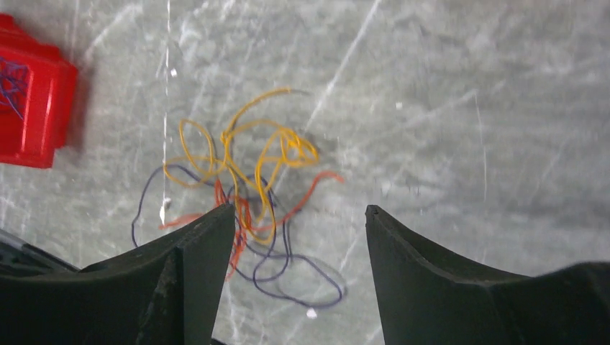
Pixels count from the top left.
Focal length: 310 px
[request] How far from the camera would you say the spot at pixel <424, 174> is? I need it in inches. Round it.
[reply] The depth of the spot at pixel <424, 174> is 8 in.
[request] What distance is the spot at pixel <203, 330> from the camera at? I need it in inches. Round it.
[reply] The depth of the spot at pixel <203, 330> is 4 in.
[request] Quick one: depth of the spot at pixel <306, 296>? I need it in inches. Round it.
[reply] From where the picture was taken, the spot at pixel <306, 296> is about 10 in away.
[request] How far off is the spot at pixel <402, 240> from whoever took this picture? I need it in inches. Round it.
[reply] The distance from the camera to the spot at pixel <402, 240> is 4 in.
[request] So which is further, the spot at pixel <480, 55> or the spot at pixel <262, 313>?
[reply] As for the spot at pixel <480, 55> and the spot at pixel <262, 313>, the farther away is the spot at pixel <262, 313>.
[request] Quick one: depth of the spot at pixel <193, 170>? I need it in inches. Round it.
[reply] The image puts the spot at pixel <193, 170> at a depth of 11 in.
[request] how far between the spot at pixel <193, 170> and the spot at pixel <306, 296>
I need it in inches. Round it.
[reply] From the spot at pixel <193, 170> to the spot at pixel <306, 296> it is 6 in.
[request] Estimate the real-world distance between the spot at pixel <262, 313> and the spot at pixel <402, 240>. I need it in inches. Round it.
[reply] The distance separating the spot at pixel <262, 313> and the spot at pixel <402, 240> is roughly 9 in.
